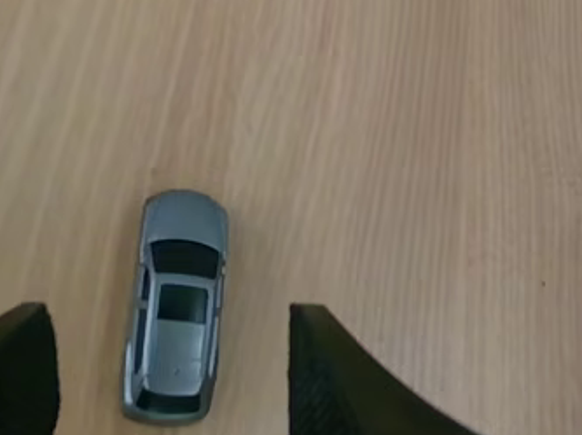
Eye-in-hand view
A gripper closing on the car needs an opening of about 1.0 in.
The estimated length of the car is 2.6 in.
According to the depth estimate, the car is 7.4 in from the camera.
